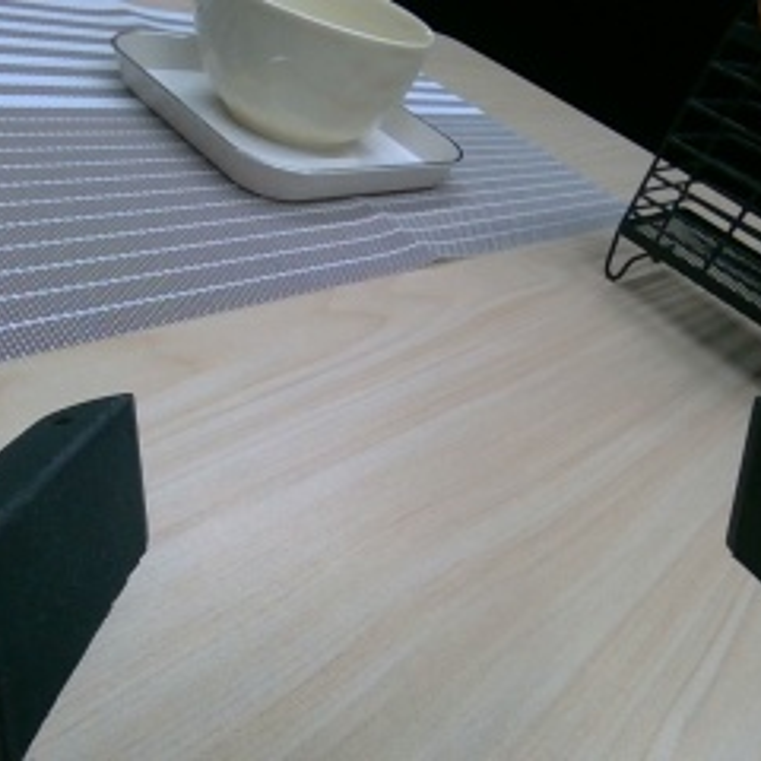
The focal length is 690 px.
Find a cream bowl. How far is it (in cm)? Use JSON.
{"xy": [309, 61], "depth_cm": 30.3}
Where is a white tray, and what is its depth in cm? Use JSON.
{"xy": [356, 172], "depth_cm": 31.5}
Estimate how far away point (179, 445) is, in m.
0.18
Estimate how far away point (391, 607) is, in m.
0.17
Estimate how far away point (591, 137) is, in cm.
58.3
